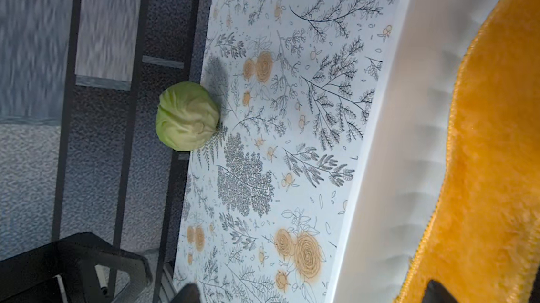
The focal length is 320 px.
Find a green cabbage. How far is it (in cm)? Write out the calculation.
Location: (187, 108)
Edges: (182, 150), (193, 82)
Apparent size = √((193 − 182)² + (150 − 82)²) = 69 px
Physical size ≈ 9.5 cm
Depth = focal length × physical size / apparent size = 320 × 9.5 / 69 = 44.1 cm
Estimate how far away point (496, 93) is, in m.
0.162
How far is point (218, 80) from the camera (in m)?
0.514
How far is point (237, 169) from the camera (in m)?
0.447
